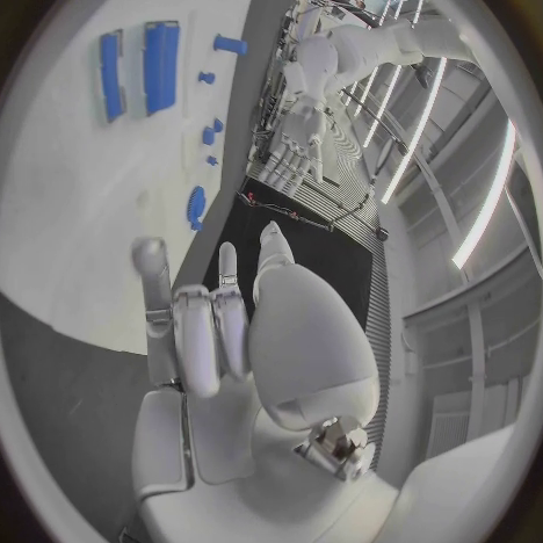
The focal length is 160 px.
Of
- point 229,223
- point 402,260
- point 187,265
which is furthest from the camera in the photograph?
point 402,260

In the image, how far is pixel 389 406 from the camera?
115.3 cm

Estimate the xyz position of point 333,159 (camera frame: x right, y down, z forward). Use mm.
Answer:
(341, -490, 740)

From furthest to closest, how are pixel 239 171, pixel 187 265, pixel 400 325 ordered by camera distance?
pixel 400 325
pixel 239 171
pixel 187 265

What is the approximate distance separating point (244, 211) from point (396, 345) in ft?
6.616

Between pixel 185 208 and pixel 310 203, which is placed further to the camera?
pixel 310 203

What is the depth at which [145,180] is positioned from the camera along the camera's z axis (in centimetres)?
13.2

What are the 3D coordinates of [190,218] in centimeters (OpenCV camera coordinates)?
(-16.2, -8.6, 28.4)

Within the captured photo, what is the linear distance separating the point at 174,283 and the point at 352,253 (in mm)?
1472

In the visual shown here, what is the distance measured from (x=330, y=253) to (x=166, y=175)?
51.62 inches

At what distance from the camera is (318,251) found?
1275 mm

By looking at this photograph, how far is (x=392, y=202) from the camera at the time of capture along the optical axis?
2.453 meters

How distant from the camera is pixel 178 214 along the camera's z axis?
0.800ft

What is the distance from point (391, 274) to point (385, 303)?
468 millimetres

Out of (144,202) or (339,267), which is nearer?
(144,202)

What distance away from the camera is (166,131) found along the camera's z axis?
5.20 inches

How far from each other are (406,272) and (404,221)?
1.068 metres

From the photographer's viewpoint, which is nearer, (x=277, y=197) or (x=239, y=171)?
(x=239, y=171)

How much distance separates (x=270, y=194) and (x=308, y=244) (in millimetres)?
439

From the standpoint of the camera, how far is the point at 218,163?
0.357 meters

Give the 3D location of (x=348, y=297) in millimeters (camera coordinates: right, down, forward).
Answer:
(676, 182, 1275)

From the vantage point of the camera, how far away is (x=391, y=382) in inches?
49.46

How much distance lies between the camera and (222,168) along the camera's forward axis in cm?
41.6
